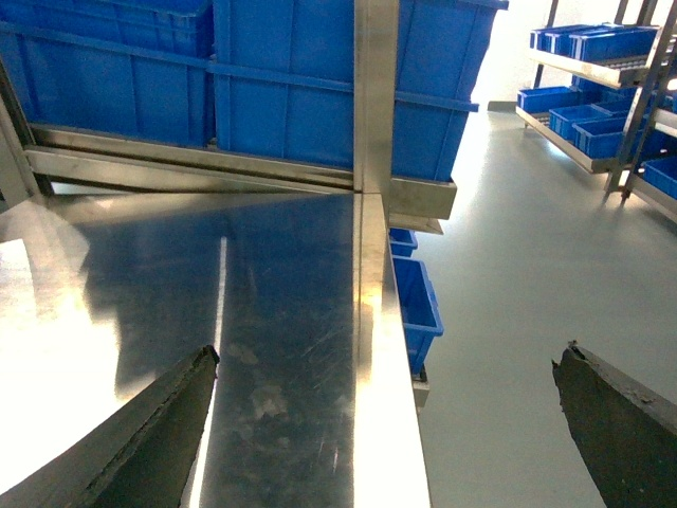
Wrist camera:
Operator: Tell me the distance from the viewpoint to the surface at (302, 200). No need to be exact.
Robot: 28 inches.
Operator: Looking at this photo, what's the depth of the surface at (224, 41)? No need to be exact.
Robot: 28 inches.
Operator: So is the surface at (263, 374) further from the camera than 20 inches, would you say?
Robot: Nope.
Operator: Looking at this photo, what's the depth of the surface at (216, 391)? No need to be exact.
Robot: 14 inches.
